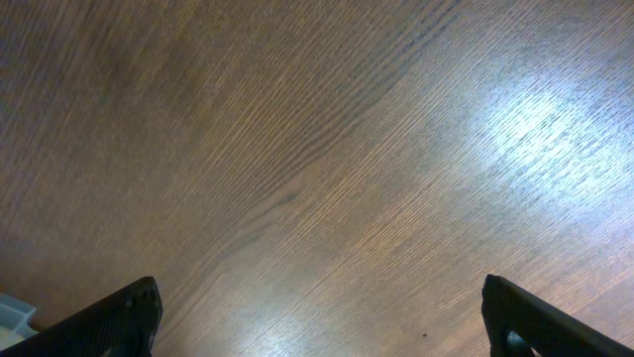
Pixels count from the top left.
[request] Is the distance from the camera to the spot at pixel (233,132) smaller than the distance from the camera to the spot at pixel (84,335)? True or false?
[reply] false
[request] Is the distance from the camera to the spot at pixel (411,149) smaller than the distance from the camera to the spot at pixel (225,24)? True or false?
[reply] false
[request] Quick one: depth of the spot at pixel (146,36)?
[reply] about 215 mm
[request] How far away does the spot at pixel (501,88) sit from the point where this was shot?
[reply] about 224 mm
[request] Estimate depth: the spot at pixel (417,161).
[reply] about 248 mm
